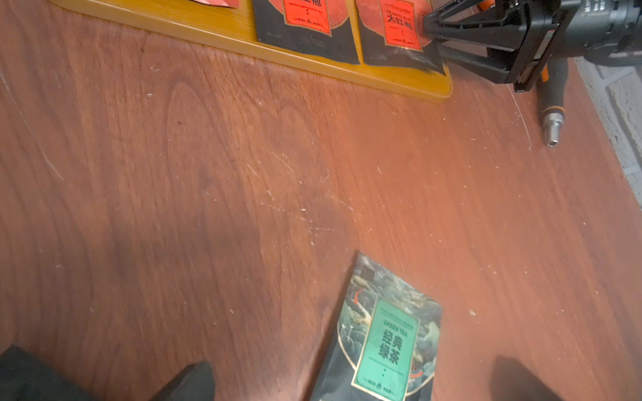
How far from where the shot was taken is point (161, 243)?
16.6cm

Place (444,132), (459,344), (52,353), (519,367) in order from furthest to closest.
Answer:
(444,132) → (459,344) → (52,353) → (519,367)

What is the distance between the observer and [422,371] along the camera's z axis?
0.664 feet

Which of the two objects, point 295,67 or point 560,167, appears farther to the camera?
point 560,167

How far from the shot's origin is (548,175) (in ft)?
1.12

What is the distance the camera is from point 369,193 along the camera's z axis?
0.742ft

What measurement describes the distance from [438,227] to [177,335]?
188mm

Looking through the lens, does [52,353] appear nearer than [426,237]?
Yes

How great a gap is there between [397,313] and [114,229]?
164 mm

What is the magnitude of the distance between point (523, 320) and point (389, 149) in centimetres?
18.2

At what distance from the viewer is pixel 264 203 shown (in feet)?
0.63

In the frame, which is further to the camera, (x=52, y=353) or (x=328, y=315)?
(x=328, y=315)

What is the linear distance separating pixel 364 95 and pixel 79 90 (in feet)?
0.58

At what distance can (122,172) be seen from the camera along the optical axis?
16.8 centimetres

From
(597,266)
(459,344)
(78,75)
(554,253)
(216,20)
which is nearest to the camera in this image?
(78,75)

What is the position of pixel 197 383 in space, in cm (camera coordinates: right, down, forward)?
(-3.1, 4.4, 8.6)

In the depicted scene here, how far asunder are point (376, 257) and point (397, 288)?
0.03 m

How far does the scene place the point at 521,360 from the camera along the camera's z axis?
24.3 centimetres

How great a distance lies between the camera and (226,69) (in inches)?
8.16

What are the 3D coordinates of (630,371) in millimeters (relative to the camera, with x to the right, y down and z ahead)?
(335, 173, 308)

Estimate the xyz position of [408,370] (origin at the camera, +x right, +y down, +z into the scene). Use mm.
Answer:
(56, 101, 197)

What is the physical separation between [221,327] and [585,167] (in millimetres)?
478

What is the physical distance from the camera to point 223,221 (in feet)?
0.59
